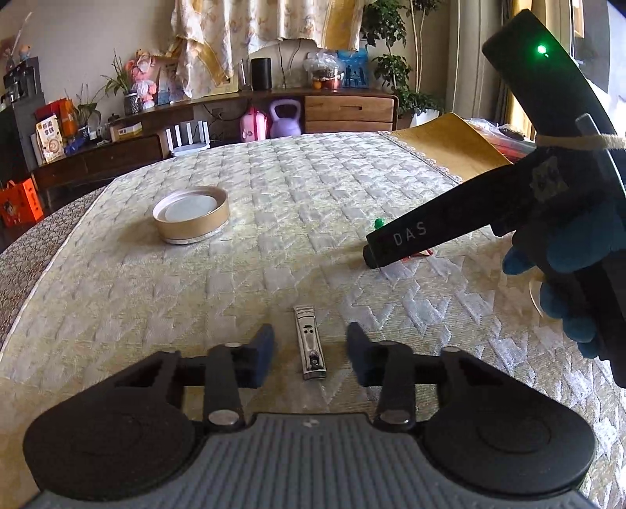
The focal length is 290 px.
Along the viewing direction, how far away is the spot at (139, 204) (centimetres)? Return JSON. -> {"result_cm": 32.3}
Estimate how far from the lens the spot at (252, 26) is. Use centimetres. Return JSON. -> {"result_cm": 123.7}
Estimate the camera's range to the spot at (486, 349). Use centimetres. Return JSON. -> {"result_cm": 15.5}
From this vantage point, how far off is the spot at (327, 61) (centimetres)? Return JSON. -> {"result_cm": 135.7}
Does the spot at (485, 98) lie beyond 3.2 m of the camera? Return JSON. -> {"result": false}
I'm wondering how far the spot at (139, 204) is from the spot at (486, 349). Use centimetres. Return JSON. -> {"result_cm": 39.0}
